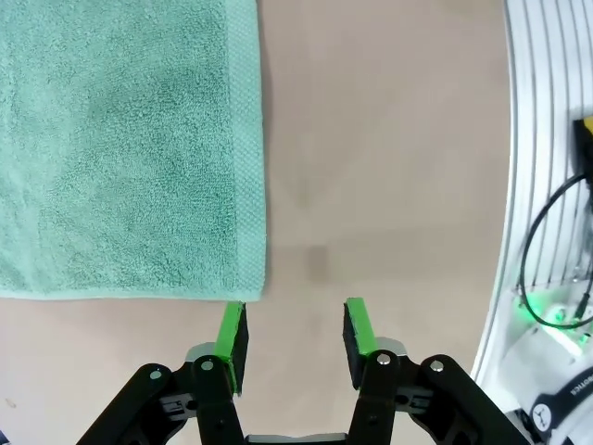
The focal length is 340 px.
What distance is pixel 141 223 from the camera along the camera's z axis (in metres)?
0.189

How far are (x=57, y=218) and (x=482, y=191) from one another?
27.4cm

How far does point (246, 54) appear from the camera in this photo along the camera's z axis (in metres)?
0.159

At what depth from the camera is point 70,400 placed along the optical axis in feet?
0.807

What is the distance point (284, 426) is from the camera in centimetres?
24.4

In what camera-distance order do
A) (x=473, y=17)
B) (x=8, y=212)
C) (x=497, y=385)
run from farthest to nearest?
(x=497, y=385), (x=8, y=212), (x=473, y=17)

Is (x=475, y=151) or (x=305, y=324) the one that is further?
(x=305, y=324)

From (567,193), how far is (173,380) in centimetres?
45.1

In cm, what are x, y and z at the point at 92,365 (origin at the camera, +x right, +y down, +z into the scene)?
(-16.8, 11.3, 22.8)

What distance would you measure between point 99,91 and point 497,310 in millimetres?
471

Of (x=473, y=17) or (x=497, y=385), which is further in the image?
(x=497, y=385)

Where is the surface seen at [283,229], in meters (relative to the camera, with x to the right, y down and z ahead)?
(-0.006, 0.000, 0.190)

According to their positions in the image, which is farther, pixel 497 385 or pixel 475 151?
pixel 497 385

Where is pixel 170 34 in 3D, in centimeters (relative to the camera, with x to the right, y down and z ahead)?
(-6.8, -10.7, 15.4)

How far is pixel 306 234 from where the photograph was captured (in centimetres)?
19.1

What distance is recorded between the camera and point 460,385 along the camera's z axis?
8.7 cm

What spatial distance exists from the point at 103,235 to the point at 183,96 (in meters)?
0.101

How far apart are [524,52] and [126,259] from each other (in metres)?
0.426

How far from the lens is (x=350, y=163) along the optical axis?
0.585 feet

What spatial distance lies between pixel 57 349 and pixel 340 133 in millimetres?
279

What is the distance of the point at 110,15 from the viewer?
0.148m

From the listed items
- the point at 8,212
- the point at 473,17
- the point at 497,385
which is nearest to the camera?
the point at 473,17

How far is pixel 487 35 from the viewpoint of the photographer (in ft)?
0.497
